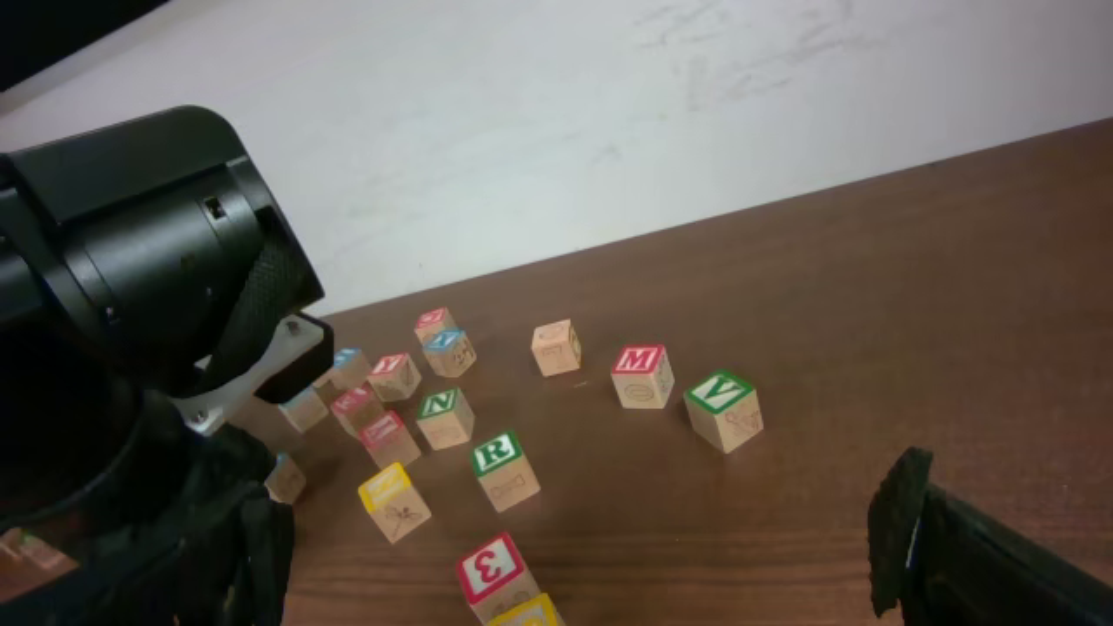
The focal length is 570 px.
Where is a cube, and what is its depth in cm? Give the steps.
Position in the image: (644, 379)
Edge pixels: (643, 346), (643, 407)
Size in pixels = 407 − 346 = 61 px
Actual size ≈ 4.0 cm
Depth = focal length × actual size ÷ size in pixels = 570 × 4.0 ÷ 61 = 37.4 cm
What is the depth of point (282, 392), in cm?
26.5
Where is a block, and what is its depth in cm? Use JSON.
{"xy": [724, 411], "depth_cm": 30.8}
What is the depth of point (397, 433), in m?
0.410
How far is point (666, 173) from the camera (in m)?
0.584
